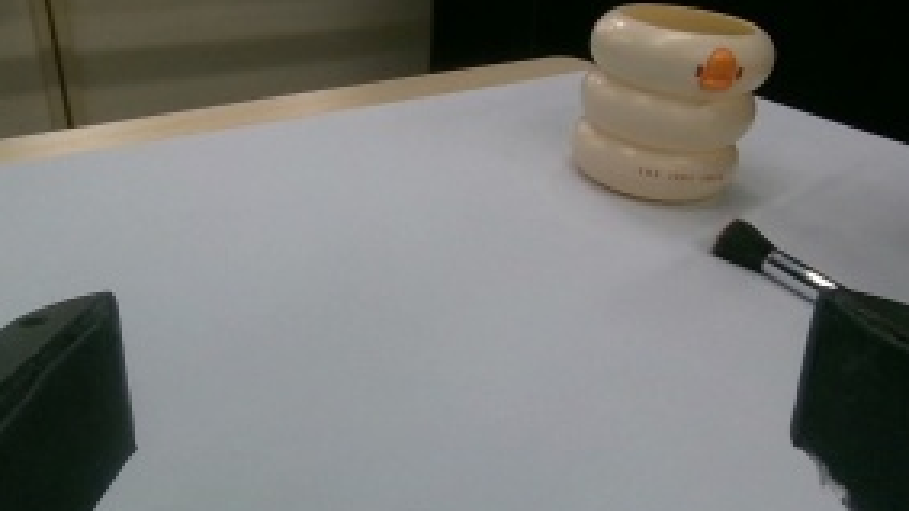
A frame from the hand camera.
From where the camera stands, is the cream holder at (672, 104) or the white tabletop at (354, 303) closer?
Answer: the white tabletop
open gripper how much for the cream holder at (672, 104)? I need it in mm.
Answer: about 97 millimetres
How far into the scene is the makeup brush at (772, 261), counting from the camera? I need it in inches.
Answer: about 13.8 inches
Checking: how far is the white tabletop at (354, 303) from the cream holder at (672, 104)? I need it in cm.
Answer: about 21.7 centimetres
